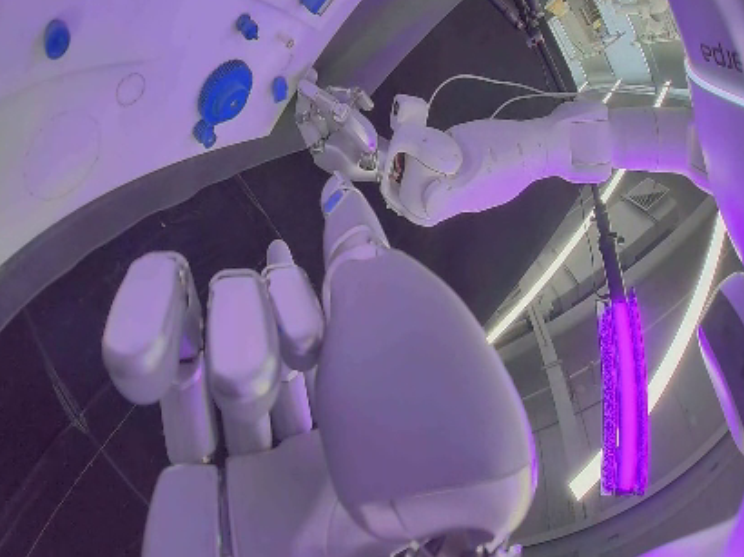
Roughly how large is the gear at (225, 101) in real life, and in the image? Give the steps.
Physical size ≈ 4.9 cm
Endpoints: (225, 64), (225, 122)
Size in pixels = 122 - 64 = 58 px
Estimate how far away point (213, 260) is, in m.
0.778
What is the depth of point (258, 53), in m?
0.202
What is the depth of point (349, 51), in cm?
35.0
